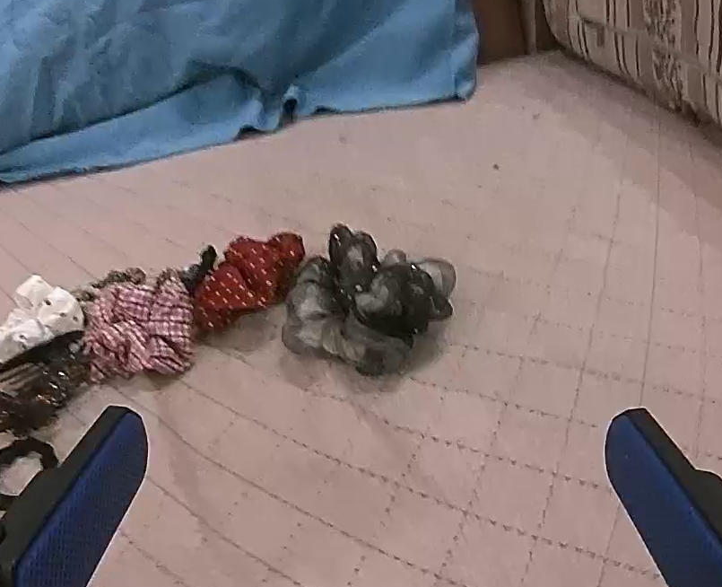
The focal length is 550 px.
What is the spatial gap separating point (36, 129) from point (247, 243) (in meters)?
0.437

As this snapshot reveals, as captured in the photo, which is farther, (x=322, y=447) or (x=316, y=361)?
(x=316, y=361)

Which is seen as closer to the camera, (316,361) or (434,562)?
(434,562)

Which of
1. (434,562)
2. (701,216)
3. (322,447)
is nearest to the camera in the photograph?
(434,562)

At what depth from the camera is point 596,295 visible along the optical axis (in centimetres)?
33.2

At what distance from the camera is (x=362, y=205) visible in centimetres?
45.4

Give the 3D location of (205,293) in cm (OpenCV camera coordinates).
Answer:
(-10.1, 0.1, 34.8)

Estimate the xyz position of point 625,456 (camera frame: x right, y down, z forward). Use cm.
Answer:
(5.4, 3.5, 10.1)

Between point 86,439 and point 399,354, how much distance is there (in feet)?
0.724

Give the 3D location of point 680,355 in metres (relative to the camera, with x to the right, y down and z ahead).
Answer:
(0.185, 0.040, 0.281)

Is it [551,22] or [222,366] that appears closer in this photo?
[222,366]

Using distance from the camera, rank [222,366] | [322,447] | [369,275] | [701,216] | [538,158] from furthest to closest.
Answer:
[538,158] → [701,216] → [222,366] → [369,275] → [322,447]

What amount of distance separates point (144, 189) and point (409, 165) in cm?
27.1

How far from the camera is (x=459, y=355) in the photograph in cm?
31.4

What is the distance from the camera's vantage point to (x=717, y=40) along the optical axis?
0.390 metres

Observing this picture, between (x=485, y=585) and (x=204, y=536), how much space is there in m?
0.133

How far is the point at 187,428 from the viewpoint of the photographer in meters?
0.298

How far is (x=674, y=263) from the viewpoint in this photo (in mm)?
342

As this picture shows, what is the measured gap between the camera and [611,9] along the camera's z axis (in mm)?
533

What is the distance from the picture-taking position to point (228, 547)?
0.777 feet

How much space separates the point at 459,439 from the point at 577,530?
77 millimetres

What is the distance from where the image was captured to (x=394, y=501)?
248 mm

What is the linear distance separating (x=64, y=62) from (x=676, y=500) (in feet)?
2.325
